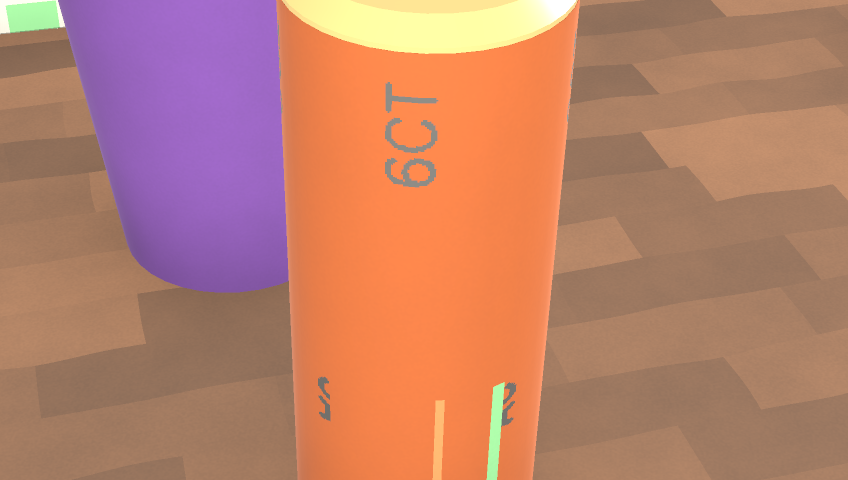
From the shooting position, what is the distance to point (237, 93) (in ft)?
1.091

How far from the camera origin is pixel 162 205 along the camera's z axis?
1.180 ft

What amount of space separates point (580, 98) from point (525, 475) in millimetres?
191

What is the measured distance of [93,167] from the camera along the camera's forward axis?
424 millimetres

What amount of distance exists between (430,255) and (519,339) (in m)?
0.033

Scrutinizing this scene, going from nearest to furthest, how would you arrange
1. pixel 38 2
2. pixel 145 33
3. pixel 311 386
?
pixel 311 386, pixel 145 33, pixel 38 2

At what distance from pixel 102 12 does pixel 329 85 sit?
0.363ft

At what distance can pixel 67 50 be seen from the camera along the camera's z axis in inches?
18.93

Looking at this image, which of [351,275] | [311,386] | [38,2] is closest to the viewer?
[351,275]

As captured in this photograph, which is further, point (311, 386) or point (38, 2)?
point (38, 2)

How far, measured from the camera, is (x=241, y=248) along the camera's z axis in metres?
0.367

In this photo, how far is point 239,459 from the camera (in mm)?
328

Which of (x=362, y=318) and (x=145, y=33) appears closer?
(x=362, y=318)

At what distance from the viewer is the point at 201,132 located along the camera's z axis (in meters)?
0.339

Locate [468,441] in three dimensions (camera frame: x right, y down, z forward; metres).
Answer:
(0.009, 0.040, 0.278)

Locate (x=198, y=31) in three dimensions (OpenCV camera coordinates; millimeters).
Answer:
(-51, -47, 319)

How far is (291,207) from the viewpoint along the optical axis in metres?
0.261

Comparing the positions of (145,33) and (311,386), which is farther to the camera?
(145,33)

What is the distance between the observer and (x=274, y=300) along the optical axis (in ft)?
1.232

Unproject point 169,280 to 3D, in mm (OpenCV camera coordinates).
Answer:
(-69, 11, 380)

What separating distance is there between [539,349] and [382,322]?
3.9 cm

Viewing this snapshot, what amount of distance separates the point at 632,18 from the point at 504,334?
0.270 meters

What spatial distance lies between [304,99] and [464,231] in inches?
1.42
